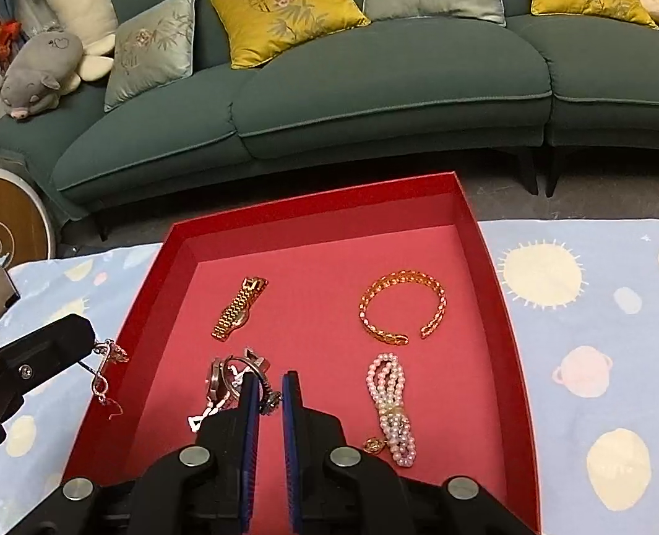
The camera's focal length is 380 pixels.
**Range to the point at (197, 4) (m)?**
Close to 1.057 m.

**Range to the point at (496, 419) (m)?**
Close to 0.182 m.

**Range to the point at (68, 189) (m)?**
Close to 0.985 m.

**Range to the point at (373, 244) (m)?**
Close to 0.303 m.

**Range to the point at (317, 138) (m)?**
Close to 0.780 m.

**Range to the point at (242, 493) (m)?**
Close to 0.068 m.

